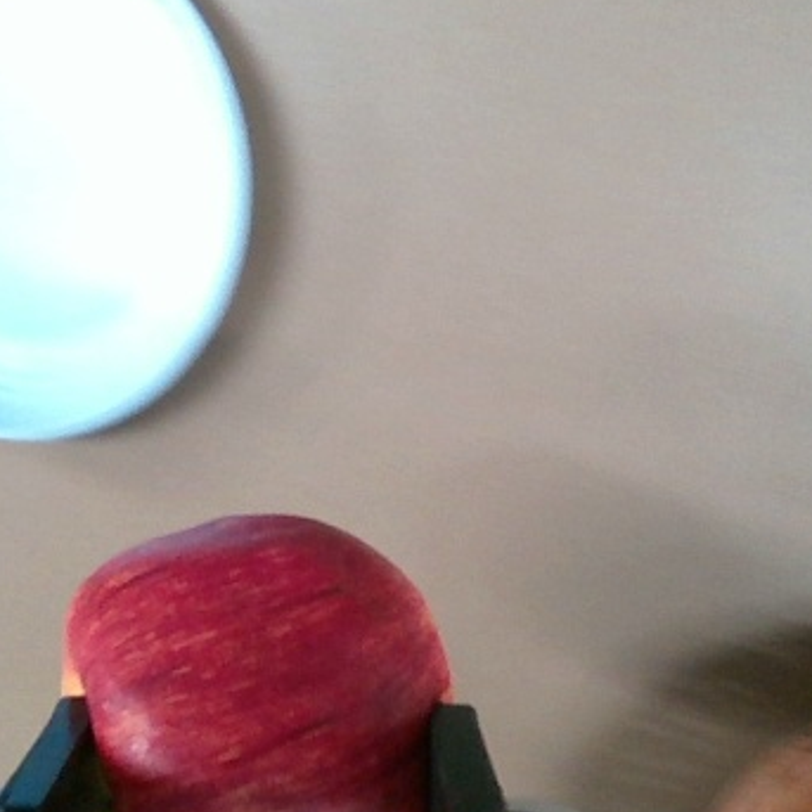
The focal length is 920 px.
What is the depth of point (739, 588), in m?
0.35
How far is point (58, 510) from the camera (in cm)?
40.0
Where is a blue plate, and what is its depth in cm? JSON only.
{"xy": [10, 164], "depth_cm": 35.7}
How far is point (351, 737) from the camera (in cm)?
13.3
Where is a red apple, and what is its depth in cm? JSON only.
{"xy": [259, 720], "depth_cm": 13.0}
